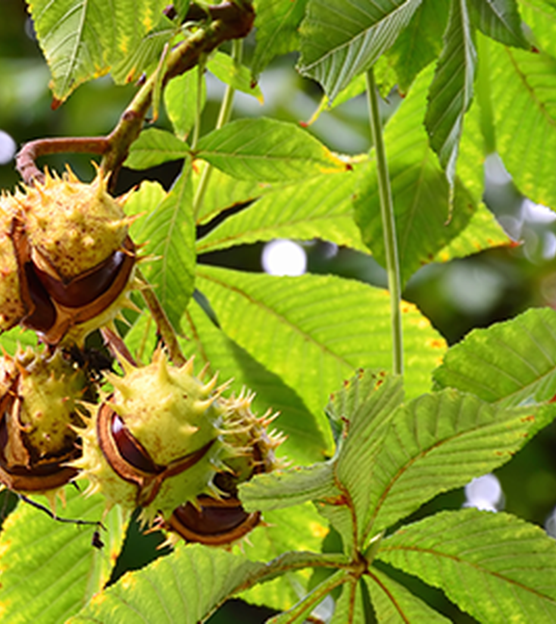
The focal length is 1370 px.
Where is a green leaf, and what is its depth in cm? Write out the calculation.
Position in the image: (317, 328)
Edges: (199, 287), (435, 361)
Size in pixels = sqrt((435 - 199)^2 + (361 - 287)^2) = 247 px
Physical size ≈ 11.3 cm
Distance from the camera = focal length * physical size / size in pixels = 1370 * 11.3 / 247 = 62.7 cm
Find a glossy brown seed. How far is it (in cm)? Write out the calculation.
Position in the image: (214, 521)
Edges: (169, 521), (259, 520)
Size in pixels = sqrt((259 - 169)^2 + (521 - 520)^2) = 90 px
Physical size ≈ 3.2 cm
Distance from the camera = focal length * physical size / size in pixels = 1370 * 3.2 / 90 = 48.7 cm
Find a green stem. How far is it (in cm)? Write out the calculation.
Position in the image: (386, 224)
Edges: (371, 67), (401, 372)
Size in pixels = sqrt((401 - 371)^2 + (372 - 67)^2) = 306 px
Physical size ≈ 12.0 cm
Distance from the camera = focal length * physical size / size in pixels = 1370 * 12.0 / 306 = 53.7 cm
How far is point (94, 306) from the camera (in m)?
0.47
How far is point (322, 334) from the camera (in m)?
0.62
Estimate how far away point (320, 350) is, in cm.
62.1
